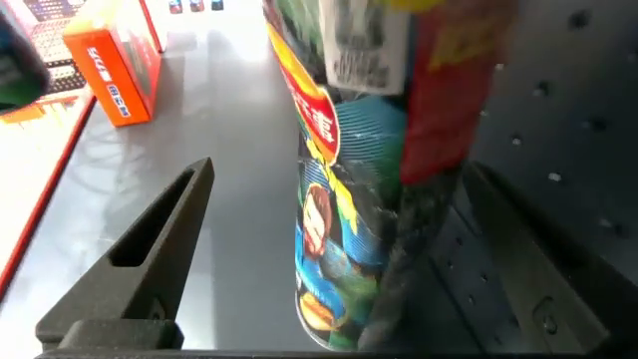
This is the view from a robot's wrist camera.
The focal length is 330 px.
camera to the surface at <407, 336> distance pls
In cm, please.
20.1 cm
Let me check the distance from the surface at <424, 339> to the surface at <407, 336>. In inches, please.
0.4 in
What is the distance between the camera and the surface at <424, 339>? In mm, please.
199 mm
